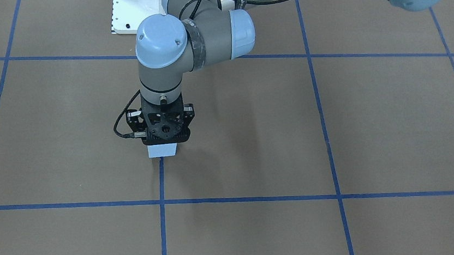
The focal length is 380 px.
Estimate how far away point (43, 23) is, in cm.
102.1
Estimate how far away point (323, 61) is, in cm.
102.0
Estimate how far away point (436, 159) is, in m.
0.92
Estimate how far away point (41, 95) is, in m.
0.93
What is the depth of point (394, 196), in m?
0.87
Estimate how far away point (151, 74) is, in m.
0.59
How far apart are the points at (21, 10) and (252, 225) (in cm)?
84.3
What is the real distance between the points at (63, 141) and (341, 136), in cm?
67.1
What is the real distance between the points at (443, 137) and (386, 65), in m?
0.24
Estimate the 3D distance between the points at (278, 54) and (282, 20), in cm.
11.8
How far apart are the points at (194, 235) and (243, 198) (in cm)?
13.9
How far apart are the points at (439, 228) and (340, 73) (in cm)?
44.4
